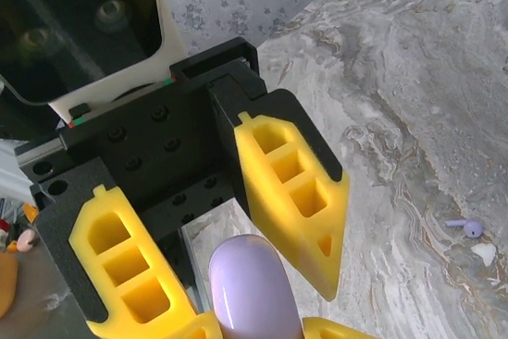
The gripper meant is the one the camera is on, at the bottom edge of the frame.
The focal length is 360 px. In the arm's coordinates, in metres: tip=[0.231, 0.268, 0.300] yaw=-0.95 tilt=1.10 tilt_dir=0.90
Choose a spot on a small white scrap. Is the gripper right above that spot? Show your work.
Small white scrap: at (486, 251)
Where the gripper would land: (266, 335)
Error right in the picture ≈ 0.081 m
Error up in the picture ≈ 0.117 m
Picture right, in the arm's axes = (cos(yaw), sin(yaw)) = (cos(-0.95), sin(-0.95)) = (0.582, -0.813)
Picture up, in the arm's axes = (-sin(yaw), cos(yaw)) = (0.813, 0.582)
Move = error right · picture right + error up · picture up = 0.081 · (0.582, -0.813) + 0.117 · (0.813, 0.582) = (0.142, 0.002) m
Target = tip + move = (0.231, 0.268) + (0.142, 0.002) = (0.373, 0.270) m
Length of the move = √(0.142² + 0.002²) = 0.142 m
Lined up (within 0.02 m)? 0.142 ≥ 0.02, so no
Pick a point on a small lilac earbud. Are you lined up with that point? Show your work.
Small lilac earbud: at (471, 226)
Where the gripper would land: (266, 335)
Error right in the picture ≈ 0.076 m
Error up in the picture ≈ 0.140 m
Picture right, in the arm's axes = (cos(yaw), sin(yaw)) = (cos(-0.95), sin(-0.95)) = (0.582, -0.813)
Picture up, in the arm's axes = (-sin(yaw), cos(yaw)) = (0.813, 0.582)
Move = error right · picture right + error up · picture up = 0.076 · (0.582, -0.813) + 0.140 · (0.813, 0.582) = (0.158, 0.020) m
Target = tip + move = (0.231, 0.268) + (0.158, 0.020) = (0.389, 0.288) m
Length of the move = √(0.158² + 0.020²) = 0.159 m
Lined up (within 0.02 m)? 0.159 ≥ 0.02, so no
